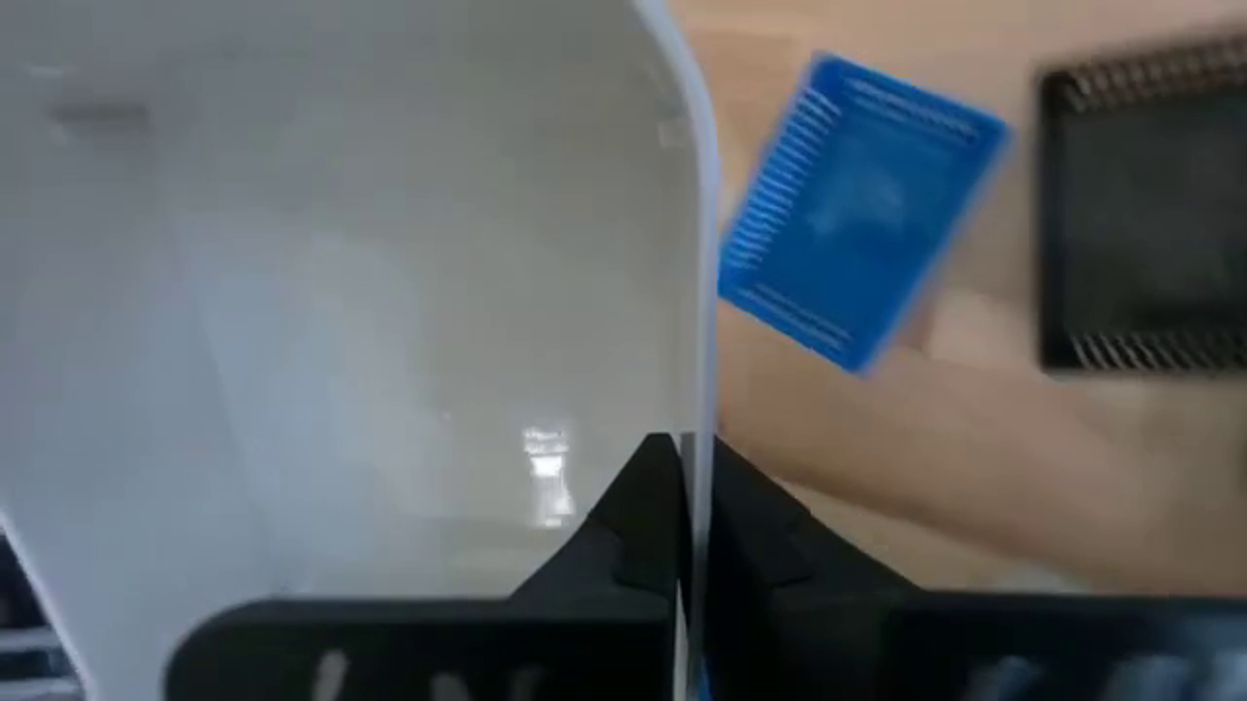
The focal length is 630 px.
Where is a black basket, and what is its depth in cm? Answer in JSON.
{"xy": [1150, 215], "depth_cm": 33.7}
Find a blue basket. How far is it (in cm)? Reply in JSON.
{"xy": [856, 205], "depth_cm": 40.4}
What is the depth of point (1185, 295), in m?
0.333
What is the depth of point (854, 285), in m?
0.410
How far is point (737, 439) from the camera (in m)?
0.466
